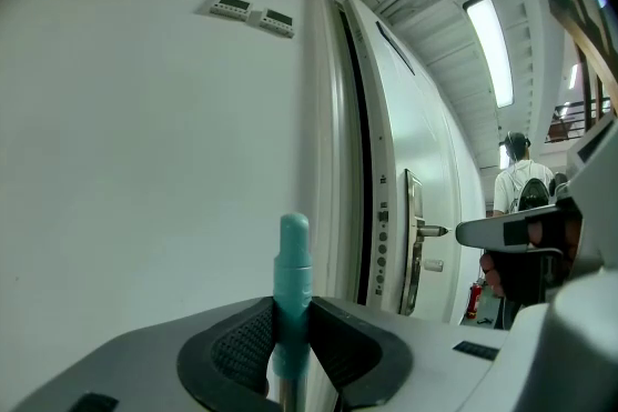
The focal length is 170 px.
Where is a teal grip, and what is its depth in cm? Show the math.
Location: (294, 263)
Edge pixels: (273, 295), (311, 296)
Size in pixels = sqrt((311 - 273)^2 + (296 - 295)^2) = 38 px
Actual size ≈ 2.3 cm
Distance from the camera = focal length * actual size / size in pixels = 170 * 2.3 / 38 = 10.3 cm
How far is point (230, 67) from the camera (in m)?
0.225
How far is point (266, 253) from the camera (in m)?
0.248
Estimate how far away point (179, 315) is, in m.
0.185
